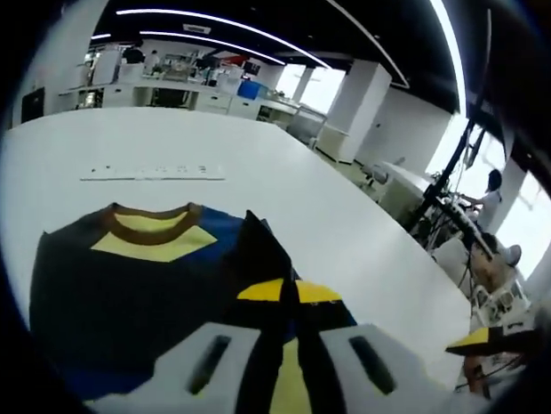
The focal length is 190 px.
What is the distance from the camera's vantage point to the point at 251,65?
160.69 inches

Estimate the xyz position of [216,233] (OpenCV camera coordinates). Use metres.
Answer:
(-0.074, 0.033, 0.225)

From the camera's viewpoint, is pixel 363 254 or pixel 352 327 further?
pixel 363 254

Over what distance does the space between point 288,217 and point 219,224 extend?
0.12m

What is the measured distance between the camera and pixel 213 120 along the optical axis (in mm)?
672

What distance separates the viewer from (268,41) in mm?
4529

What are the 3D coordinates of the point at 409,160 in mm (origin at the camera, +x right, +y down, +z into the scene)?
(3293, -1132, 3670)

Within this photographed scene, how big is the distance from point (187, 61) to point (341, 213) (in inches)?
252.67

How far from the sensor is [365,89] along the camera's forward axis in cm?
320.4

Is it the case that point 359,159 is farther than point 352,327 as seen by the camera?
Yes

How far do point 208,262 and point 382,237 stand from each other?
14.23 inches

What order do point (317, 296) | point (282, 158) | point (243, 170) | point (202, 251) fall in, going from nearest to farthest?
point (317, 296), point (202, 251), point (243, 170), point (282, 158)

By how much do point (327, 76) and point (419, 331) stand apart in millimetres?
6636

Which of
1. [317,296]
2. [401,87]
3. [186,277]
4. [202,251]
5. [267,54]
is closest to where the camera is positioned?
[317,296]

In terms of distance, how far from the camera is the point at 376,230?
0.39 m

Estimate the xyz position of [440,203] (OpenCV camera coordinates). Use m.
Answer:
(0.555, -0.008, 0.451)

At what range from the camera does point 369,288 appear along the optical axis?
235 mm

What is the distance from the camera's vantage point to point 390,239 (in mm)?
378

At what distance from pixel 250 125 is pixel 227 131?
20.4cm

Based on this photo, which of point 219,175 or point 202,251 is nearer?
point 202,251

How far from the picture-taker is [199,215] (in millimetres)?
238

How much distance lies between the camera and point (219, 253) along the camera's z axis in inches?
8.08

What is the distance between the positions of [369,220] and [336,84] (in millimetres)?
5960
